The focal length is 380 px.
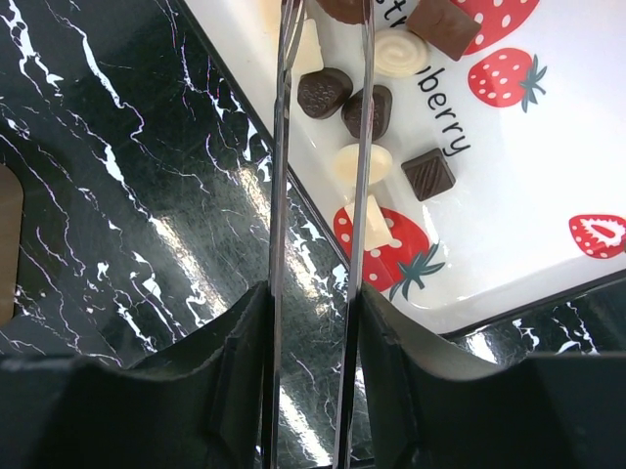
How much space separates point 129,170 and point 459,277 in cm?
26.1

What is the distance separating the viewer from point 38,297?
368 millimetres

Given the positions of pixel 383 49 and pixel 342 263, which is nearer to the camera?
pixel 383 49

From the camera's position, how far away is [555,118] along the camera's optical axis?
8.86 inches

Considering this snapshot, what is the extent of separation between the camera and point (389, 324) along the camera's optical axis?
9.7 cm

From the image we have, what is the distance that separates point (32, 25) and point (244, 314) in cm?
28.4

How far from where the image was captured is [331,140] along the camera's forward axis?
0.824ft

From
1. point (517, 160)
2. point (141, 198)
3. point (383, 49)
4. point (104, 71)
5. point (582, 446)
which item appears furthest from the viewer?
point (141, 198)

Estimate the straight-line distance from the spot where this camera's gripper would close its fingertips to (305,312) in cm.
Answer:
17.6

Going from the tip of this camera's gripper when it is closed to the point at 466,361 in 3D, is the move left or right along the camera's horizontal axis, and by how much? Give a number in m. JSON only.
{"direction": "right", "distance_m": 0.030}

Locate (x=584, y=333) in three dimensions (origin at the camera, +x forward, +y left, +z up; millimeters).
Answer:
(285, -202, -72)

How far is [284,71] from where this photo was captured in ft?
0.746

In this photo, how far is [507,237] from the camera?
0.260 meters

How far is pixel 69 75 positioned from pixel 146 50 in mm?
64

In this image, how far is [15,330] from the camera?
39.4 cm

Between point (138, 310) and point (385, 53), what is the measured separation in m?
0.299

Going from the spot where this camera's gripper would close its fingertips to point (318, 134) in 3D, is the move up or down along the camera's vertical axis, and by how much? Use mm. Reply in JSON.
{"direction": "up", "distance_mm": 88}

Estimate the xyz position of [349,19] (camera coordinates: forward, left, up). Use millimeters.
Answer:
(208, -18, 121)

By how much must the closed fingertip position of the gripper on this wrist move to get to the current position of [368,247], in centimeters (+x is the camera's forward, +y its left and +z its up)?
(11.4, -3.7, 1.3)

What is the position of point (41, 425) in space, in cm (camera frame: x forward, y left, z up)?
(3.1, 2.2, -1.5)

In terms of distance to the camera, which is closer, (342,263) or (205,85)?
(205,85)

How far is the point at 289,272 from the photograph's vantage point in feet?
1.006

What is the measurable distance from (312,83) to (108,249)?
0.227 m

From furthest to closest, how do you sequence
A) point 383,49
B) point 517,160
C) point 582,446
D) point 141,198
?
point 141,198, point 517,160, point 383,49, point 582,446

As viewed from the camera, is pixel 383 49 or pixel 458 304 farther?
pixel 458 304

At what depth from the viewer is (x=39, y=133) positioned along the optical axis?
29.2cm

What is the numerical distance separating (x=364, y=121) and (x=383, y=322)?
0.158m
